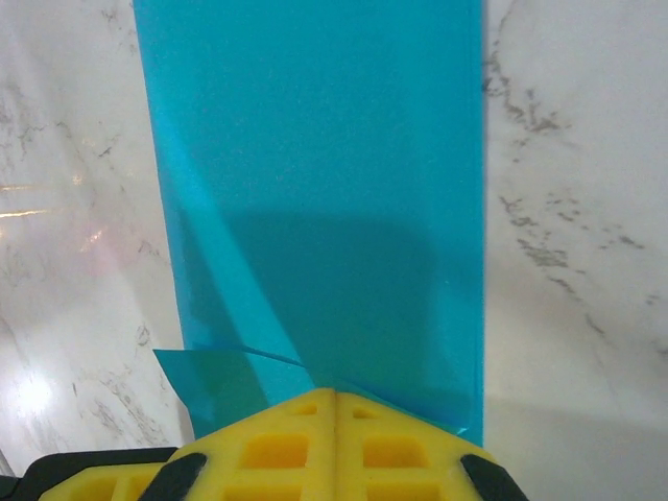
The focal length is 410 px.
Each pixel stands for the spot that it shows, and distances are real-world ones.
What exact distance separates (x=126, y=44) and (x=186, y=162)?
0.048m

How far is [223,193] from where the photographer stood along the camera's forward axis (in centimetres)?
10.8

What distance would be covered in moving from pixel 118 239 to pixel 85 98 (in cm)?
5.5

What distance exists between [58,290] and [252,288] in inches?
6.79

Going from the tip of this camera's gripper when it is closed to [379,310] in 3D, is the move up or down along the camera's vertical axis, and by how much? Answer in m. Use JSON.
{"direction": "up", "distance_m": 0.025}

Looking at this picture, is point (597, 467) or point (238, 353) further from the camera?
point (238, 353)

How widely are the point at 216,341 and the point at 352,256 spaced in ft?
0.204

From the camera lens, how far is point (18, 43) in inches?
7.59

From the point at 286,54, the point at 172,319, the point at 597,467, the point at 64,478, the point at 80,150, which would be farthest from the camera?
the point at 80,150

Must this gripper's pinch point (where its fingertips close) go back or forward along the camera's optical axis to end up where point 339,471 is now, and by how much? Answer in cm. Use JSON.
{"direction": "back", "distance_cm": 3.3}

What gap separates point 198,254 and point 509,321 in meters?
0.089

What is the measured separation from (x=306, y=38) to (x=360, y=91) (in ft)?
0.058

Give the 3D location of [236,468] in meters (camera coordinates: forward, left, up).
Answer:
(0.061, 0.015, -0.032)

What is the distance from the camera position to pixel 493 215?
6.4cm

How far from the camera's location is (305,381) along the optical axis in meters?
0.100

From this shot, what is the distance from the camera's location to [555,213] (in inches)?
2.30

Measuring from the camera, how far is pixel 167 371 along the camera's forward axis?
15.0 cm

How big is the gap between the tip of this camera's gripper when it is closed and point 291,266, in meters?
0.035

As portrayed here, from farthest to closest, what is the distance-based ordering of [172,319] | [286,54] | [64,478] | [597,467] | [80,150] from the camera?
[80,150] → [172,319] → [64,478] → [286,54] → [597,467]

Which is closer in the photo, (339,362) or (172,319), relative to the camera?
(339,362)

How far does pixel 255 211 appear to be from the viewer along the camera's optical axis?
10.1 cm

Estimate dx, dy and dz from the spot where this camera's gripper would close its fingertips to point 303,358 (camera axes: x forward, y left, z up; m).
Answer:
(0.006, 0.008, 0.011)

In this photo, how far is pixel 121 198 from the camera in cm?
15.0

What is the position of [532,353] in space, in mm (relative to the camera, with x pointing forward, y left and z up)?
(64, -31, -16)

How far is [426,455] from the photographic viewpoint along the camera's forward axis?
6.5 cm

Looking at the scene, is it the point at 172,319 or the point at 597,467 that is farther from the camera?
the point at 172,319

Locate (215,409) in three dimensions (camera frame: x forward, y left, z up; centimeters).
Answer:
(13.0, 3.8, -5.0)
